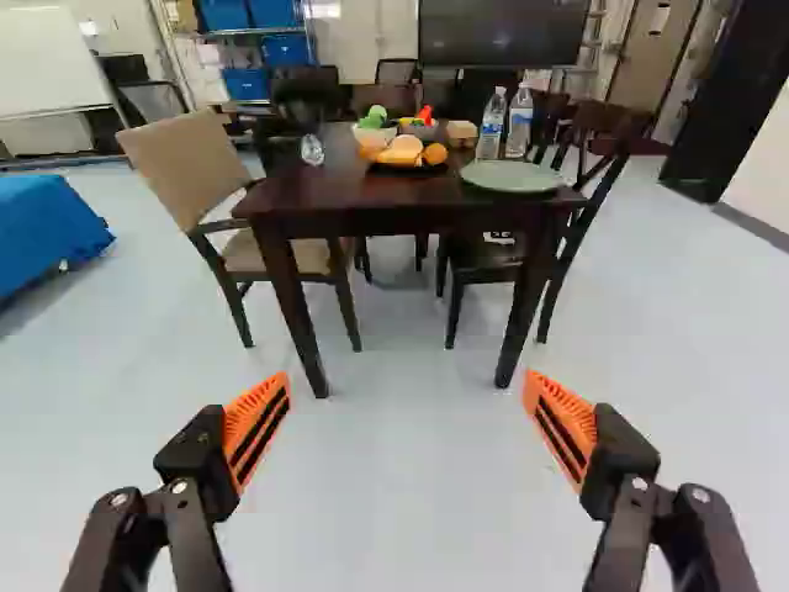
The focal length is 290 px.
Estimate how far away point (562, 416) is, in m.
0.136
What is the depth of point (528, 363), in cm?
118.2
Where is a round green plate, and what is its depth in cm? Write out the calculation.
Location: (494, 175)
Edges: (461, 176), (561, 176)
Size in the image = 561 − 461 = 100 px
Actual size ≈ 25.1 cm
Distance = focal length × actual size ÷ size in the image = 290 × 25.1 ÷ 100 = 72.8 cm
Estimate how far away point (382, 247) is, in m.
1.932
